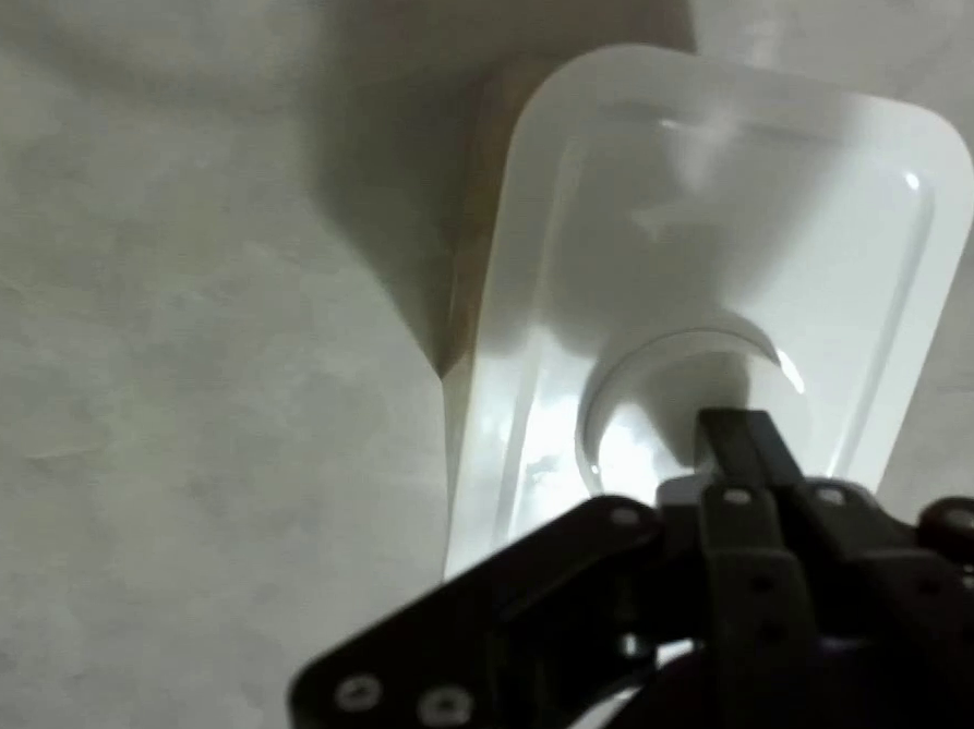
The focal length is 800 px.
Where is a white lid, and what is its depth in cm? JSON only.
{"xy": [740, 202], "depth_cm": 17.0}
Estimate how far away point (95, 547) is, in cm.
34.6
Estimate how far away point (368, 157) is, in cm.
30.3
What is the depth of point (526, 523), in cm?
19.1
